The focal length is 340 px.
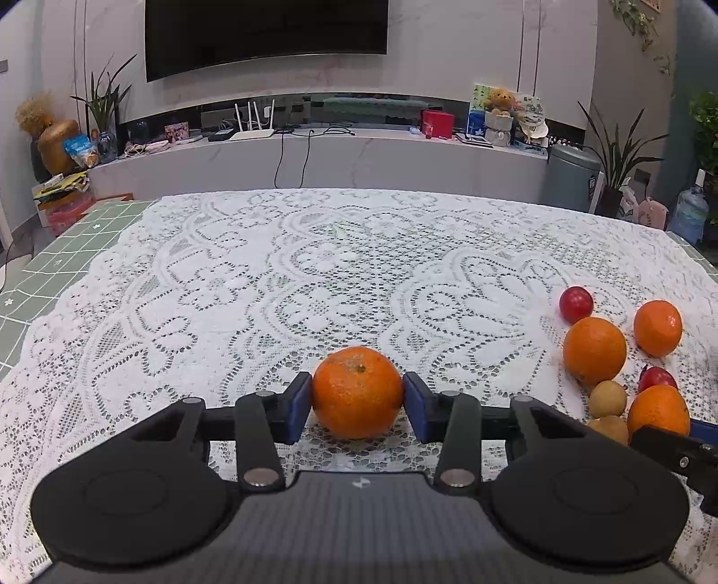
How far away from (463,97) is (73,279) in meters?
1.737

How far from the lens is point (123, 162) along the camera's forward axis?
1311mm

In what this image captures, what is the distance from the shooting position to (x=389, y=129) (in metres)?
1.508

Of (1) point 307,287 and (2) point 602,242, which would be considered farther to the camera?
(2) point 602,242

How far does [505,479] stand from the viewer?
0.053 metres

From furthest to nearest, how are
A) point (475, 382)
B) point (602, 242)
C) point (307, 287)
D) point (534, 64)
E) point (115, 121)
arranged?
1. point (115, 121)
2. point (534, 64)
3. point (602, 242)
4. point (307, 287)
5. point (475, 382)

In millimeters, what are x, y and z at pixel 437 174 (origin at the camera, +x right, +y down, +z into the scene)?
(349, -567, 1414)

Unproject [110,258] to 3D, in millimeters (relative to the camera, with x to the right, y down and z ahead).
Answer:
(-282, -46, 298)

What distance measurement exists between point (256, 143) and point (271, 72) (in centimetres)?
42.3

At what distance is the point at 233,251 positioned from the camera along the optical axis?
30.6 cm

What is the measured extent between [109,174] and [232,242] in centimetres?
171.0

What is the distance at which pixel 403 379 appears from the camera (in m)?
0.157

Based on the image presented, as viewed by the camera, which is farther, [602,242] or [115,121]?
[115,121]

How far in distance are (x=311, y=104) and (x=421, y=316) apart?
1.609 metres

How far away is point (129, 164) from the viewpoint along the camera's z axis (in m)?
1.322

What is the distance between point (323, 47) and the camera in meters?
1.199

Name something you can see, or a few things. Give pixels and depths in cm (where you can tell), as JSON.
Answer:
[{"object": "lace tablecloth", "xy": [269, 288]}, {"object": "mandarin orange", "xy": [358, 382], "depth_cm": 14.4}]

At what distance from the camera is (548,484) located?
0.159 ft
